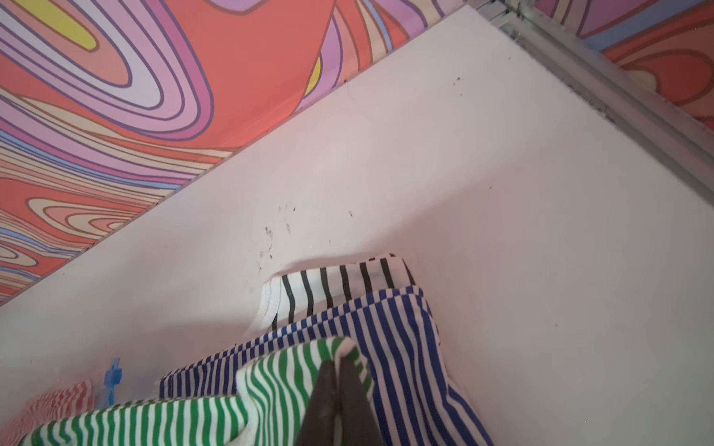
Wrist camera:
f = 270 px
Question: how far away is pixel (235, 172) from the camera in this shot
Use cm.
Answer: Around 37.3 cm

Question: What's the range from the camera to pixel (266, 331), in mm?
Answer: Around 230 mm

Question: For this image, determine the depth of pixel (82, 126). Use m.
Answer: Around 0.337 m

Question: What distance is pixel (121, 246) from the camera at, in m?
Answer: Around 0.411 m

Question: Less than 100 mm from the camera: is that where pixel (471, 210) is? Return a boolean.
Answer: False

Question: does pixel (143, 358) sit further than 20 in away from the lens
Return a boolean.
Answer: False

